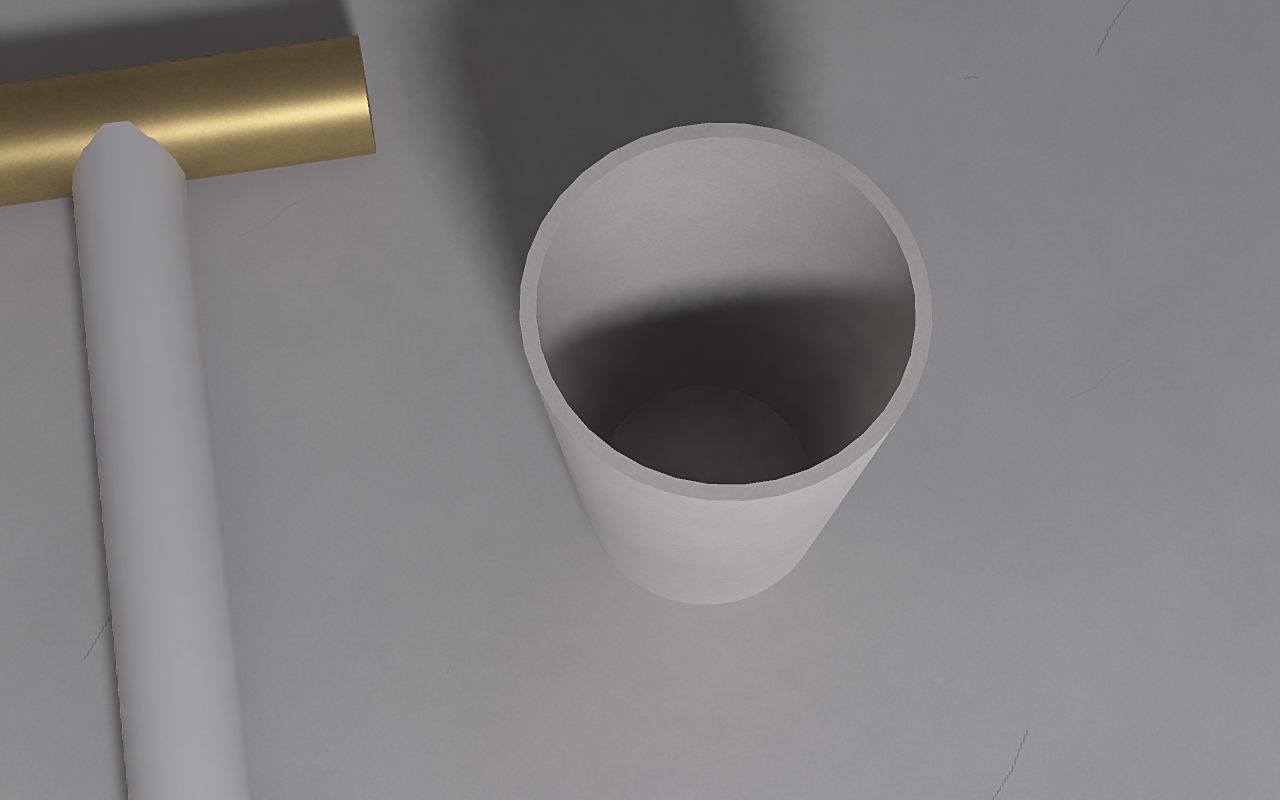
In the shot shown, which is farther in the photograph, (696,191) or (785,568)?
(785,568)

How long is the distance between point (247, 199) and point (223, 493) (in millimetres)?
71

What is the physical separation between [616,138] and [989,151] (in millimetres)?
86

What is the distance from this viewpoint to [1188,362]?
1.777 ft

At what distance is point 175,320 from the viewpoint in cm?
51.7

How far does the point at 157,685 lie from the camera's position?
0.485 metres

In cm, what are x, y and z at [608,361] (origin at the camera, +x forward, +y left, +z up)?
(50.3, 0.7, 0.8)

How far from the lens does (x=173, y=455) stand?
504 millimetres

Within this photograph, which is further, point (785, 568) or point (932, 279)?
point (932, 279)

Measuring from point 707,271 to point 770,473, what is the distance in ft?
0.186

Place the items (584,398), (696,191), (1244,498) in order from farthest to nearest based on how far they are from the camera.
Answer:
(1244,498) → (584,398) → (696,191)

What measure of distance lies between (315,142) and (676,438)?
4.09 inches

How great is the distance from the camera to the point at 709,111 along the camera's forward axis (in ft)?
1.848

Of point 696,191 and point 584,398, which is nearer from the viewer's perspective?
point 696,191

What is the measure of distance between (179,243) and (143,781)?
119mm

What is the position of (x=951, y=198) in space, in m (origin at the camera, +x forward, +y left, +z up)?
(0.556, -0.071, 0.046)

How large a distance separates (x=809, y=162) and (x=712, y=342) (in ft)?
0.249

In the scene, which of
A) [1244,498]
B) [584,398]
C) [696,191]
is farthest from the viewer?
[1244,498]

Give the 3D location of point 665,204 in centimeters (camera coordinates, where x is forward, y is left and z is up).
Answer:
(46.6, -0.5, 3.8)

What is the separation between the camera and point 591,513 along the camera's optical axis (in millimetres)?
490

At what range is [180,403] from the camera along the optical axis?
0.510m

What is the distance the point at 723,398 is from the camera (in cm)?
53.2

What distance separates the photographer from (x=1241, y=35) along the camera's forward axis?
1.879 feet
